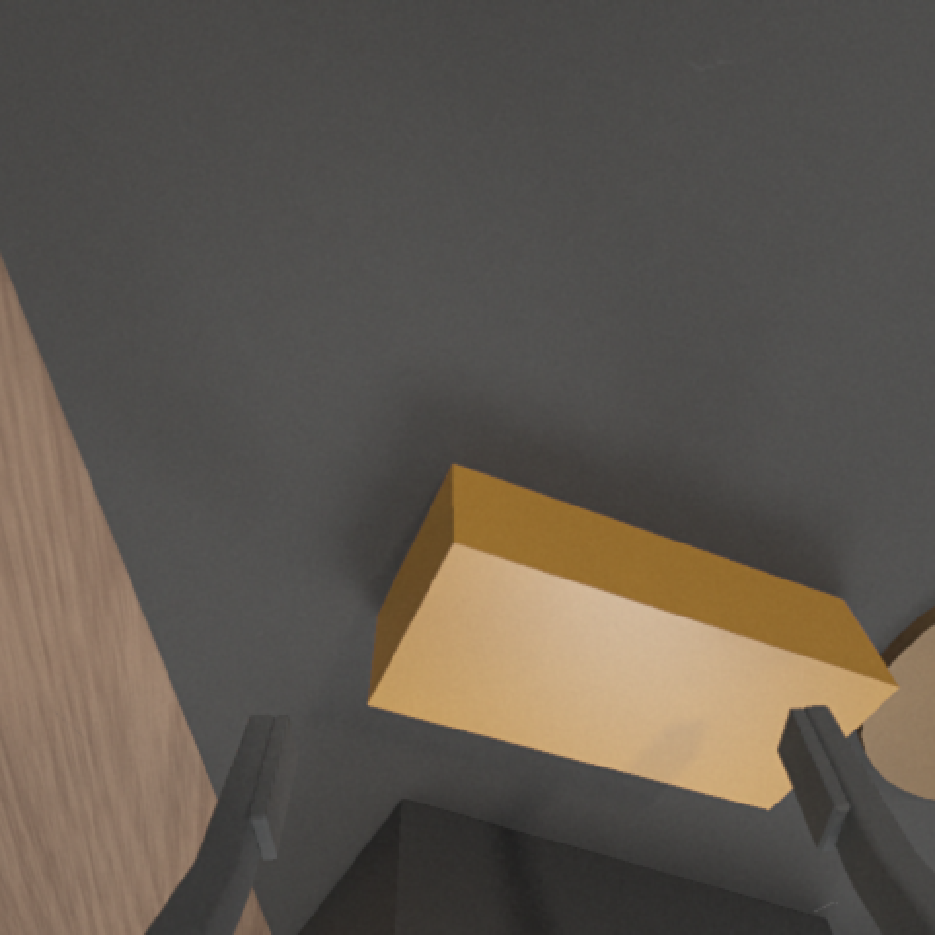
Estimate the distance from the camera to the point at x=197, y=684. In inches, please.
Estimated at 7.0 inches.
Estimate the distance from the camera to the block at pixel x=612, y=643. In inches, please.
Estimated at 5.5 inches.
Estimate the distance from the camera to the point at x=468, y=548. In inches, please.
Estimated at 5.0 inches.
